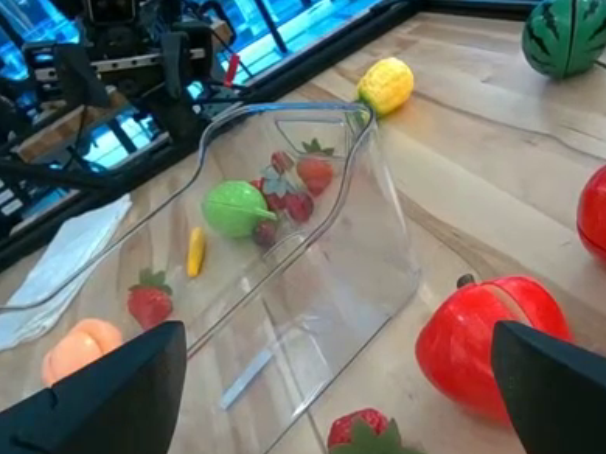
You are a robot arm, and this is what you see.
If this image is rotated 90 degrees clockwise, would the larger glossy red toy fruit at column 510, row 297 end up above or below the gripper?
below
Which has fewer pixel columns between it and the image's right edge: the red strawberry toy at column 149, row 303 or the larger glossy red toy fruit at column 510, row 297?
the larger glossy red toy fruit
Suppose a lens blur is added that grows stronger with distance from the camera. Which of the larger glossy red toy fruit at column 510, row 297 or the red strawberry toy at column 149, row 303 would be less blurred?
the larger glossy red toy fruit
